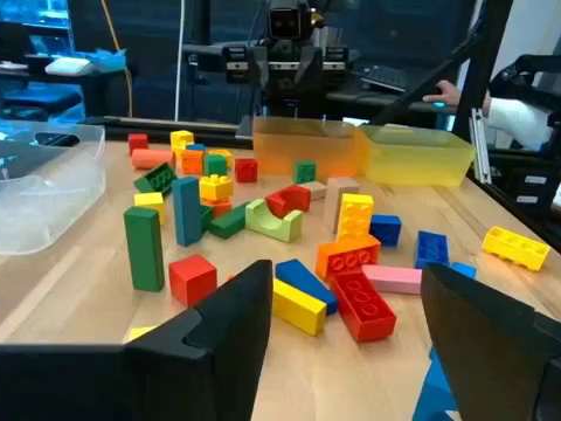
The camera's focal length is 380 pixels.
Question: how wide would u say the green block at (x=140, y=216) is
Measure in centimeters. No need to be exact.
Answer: around 3 centimetres

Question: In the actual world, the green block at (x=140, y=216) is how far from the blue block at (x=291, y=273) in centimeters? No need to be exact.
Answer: around 14 centimetres

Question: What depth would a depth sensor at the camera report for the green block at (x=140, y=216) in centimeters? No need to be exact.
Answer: around 31 centimetres

